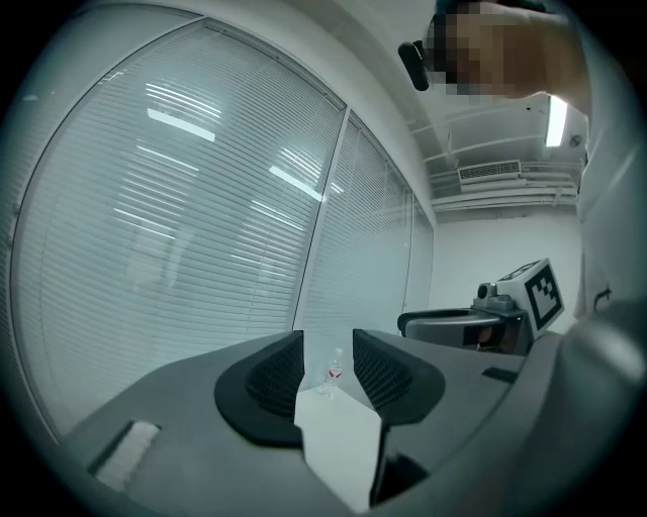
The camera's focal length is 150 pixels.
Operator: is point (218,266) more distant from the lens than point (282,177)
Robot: nope
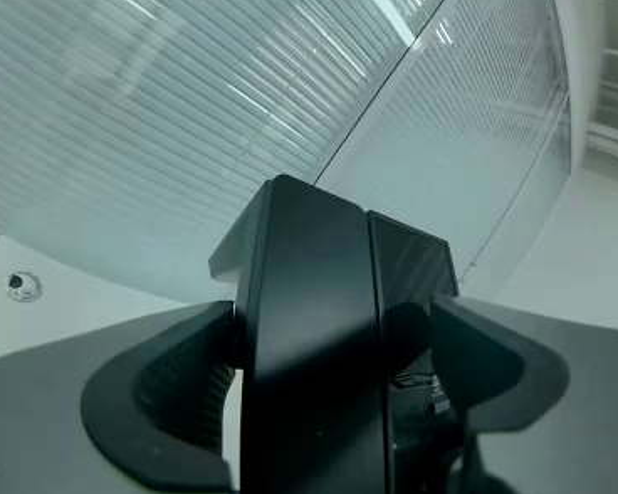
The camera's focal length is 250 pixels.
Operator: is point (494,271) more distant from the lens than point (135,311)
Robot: yep
